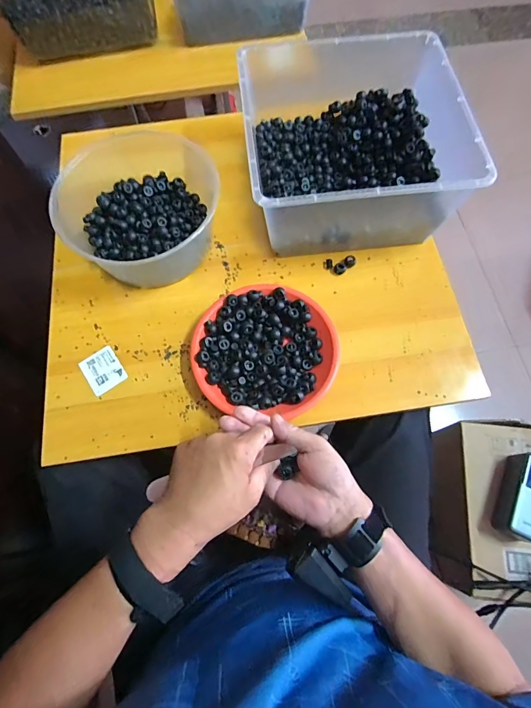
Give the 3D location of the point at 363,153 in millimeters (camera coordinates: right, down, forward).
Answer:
(156, -320, 606)

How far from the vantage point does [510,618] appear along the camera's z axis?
2.783ft

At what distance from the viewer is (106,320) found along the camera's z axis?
0.561 metres

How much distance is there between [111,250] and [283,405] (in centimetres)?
34.5

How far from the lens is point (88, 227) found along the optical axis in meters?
0.568

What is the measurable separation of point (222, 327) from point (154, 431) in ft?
0.542

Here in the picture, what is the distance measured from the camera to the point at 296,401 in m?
0.491

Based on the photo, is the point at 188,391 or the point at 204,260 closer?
the point at 188,391

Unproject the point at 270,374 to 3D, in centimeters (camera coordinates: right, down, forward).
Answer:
(0.7, 2.8, 50.8)

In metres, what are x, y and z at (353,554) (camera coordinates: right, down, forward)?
(0.086, 0.196, 0.372)

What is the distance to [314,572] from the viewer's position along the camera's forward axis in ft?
1.197

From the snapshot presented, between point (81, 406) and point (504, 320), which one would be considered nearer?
point (81, 406)

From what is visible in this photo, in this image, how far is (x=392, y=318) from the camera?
55.4 cm

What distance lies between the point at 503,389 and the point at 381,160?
0.734 metres

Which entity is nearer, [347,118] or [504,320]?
[347,118]

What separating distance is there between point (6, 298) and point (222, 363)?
0.393 m

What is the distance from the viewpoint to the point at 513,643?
83.1 cm

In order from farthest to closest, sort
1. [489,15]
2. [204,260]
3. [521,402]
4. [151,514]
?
[489,15] > [521,402] > [204,260] > [151,514]

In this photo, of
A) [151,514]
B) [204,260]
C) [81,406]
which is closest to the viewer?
[151,514]

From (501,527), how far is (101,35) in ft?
3.709

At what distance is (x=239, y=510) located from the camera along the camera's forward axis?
349mm

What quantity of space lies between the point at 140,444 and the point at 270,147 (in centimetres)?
49.2

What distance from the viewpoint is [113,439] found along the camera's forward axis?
1.640 feet
